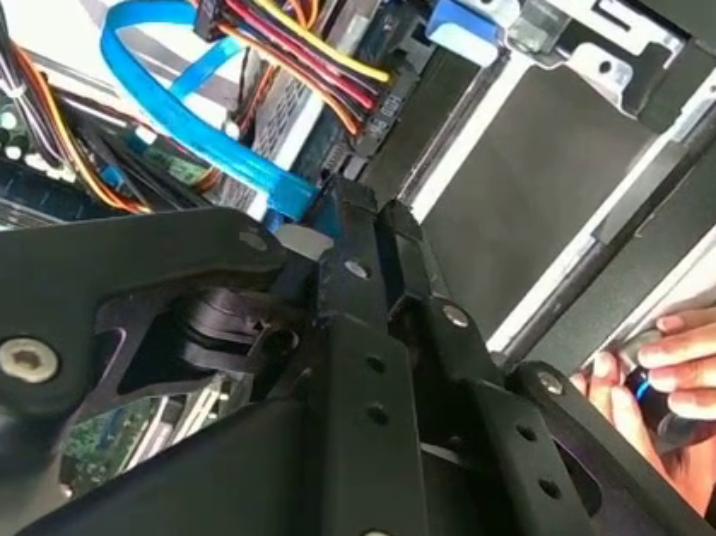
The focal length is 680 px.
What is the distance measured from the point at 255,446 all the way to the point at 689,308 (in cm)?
42.4

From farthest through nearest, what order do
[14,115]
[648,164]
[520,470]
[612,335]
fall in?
[14,115] > [612,335] > [648,164] > [520,470]

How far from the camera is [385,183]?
185 mm

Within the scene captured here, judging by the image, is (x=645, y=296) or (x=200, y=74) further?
(x=200, y=74)

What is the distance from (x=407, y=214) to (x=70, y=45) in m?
0.221

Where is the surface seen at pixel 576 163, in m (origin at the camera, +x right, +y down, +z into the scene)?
(0.071, -0.034, 0.225)

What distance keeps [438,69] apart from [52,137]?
161 millimetres

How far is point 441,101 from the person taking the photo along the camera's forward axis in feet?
0.568

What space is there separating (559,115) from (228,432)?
20.3 cm

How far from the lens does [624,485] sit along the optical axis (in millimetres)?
103

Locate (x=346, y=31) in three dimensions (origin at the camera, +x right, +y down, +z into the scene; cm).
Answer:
(-0.3, -5.8, 16.7)

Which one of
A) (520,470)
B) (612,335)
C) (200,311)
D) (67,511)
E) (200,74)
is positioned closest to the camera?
(67,511)

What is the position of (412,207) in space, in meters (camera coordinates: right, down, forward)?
(0.015, -0.017, 0.188)

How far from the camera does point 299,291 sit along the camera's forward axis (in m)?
0.116

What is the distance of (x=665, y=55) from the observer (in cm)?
15.8

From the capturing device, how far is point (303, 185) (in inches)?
6.42

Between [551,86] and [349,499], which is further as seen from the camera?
[551,86]

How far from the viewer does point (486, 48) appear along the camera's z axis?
0.156 meters

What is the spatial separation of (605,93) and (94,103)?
0.204m

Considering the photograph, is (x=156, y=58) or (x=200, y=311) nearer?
(x=200, y=311)

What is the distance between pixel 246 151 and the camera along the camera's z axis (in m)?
0.163

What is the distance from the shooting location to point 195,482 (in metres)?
0.070

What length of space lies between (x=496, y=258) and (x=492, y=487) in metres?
0.173
